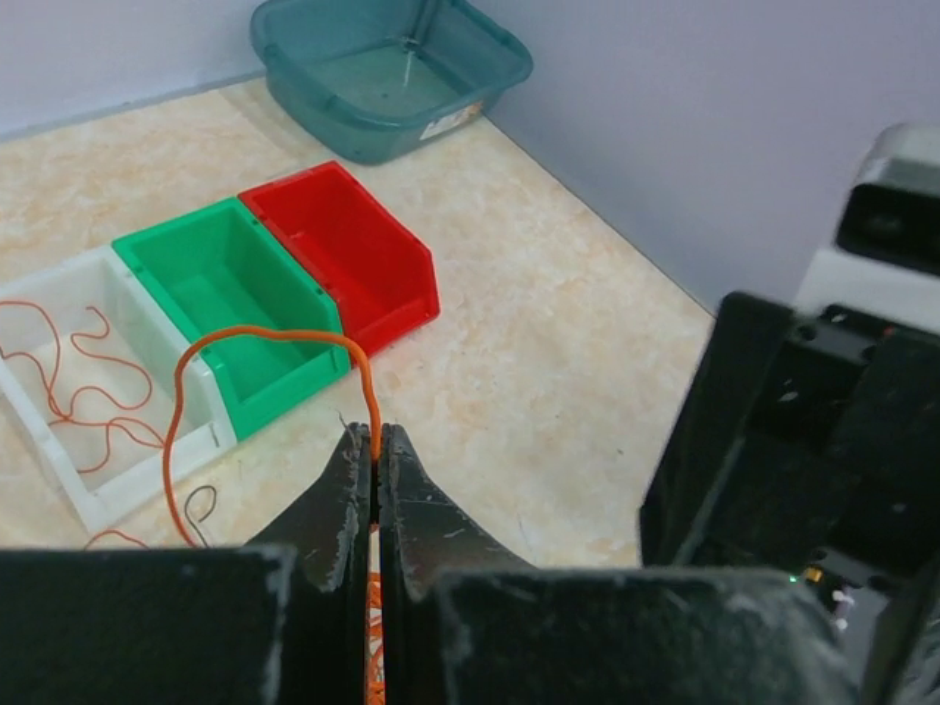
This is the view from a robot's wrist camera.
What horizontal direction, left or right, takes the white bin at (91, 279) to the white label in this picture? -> right
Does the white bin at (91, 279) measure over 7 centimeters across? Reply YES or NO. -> YES
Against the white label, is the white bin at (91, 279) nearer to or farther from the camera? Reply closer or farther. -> closer
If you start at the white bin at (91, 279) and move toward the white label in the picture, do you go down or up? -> up
